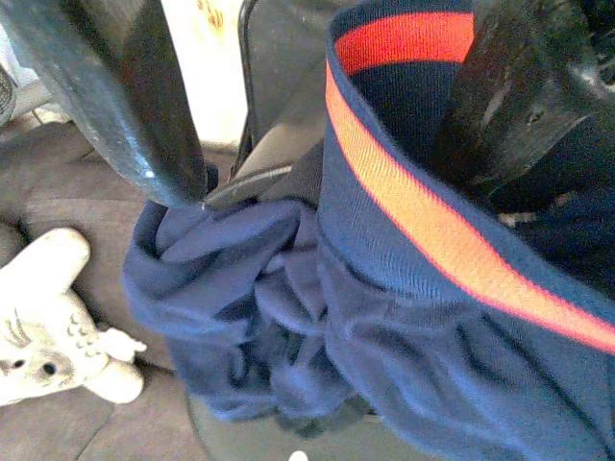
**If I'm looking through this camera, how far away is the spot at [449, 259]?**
approx. 7.1 centimetres

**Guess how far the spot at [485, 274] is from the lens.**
approx. 6.9 centimetres

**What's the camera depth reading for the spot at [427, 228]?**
approx. 7.1 centimetres

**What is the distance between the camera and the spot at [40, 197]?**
approx. 71.8 centimetres

